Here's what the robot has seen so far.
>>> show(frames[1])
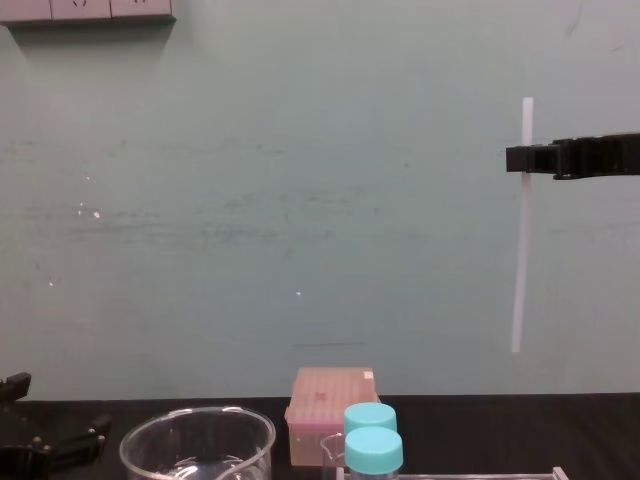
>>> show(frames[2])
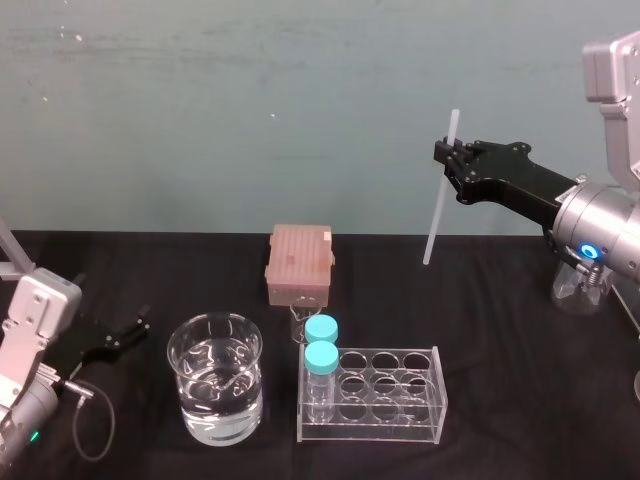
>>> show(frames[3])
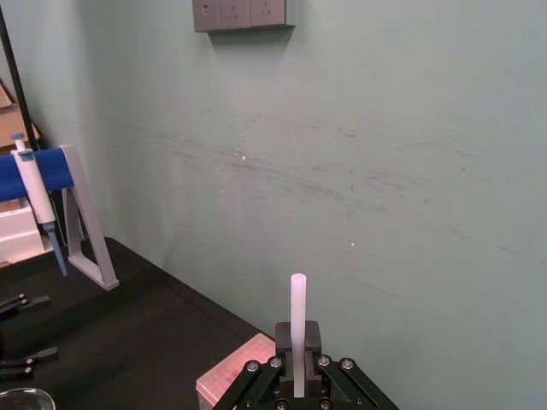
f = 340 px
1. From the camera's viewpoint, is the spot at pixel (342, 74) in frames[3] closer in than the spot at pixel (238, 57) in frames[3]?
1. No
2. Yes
2
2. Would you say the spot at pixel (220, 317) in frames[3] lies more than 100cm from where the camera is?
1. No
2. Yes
1
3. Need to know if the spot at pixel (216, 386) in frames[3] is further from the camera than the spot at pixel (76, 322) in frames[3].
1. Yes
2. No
2
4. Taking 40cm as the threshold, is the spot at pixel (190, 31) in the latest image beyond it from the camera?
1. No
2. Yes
2
